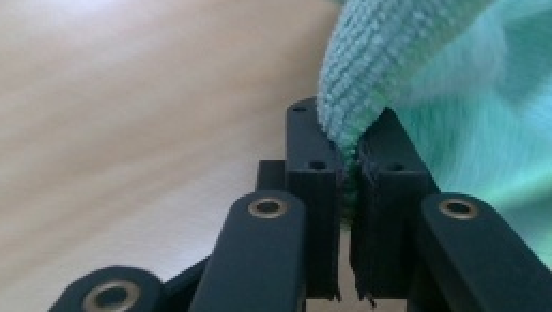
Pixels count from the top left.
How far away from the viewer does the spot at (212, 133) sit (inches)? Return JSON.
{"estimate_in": 7}
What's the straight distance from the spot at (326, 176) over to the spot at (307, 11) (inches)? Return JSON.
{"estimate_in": 6}
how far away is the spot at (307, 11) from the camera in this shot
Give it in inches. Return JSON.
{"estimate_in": 8}
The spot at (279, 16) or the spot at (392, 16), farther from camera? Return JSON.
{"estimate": "spot at (279, 16)"}
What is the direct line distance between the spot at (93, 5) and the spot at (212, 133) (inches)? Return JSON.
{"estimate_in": 3}
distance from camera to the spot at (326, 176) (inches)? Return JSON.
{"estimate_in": 3}
